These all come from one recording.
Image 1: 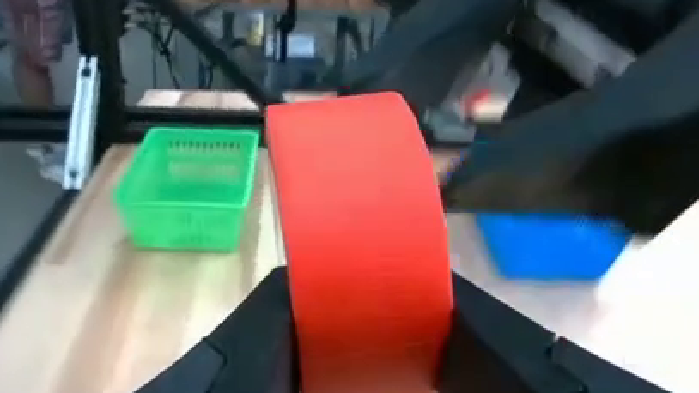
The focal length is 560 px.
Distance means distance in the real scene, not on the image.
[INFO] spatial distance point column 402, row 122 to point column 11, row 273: 45.2 centimeters
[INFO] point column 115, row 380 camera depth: 35.9 centimeters
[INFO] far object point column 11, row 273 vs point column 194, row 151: Point column 194, row 151
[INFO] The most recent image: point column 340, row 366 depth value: 8.7 centimeters
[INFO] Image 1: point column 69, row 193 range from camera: 55.1 centimeters
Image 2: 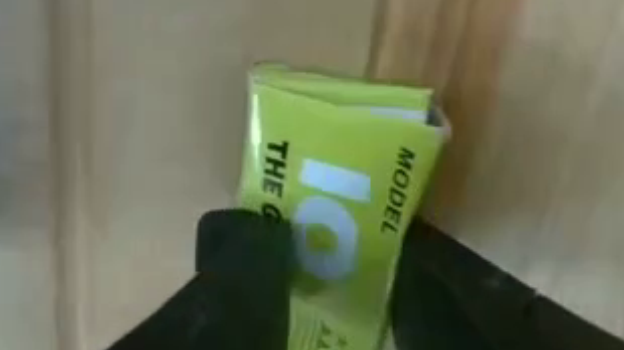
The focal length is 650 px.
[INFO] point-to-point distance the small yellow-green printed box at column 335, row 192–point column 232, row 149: 3.8 centimeters
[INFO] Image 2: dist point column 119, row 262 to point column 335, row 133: 6.9 centimeters
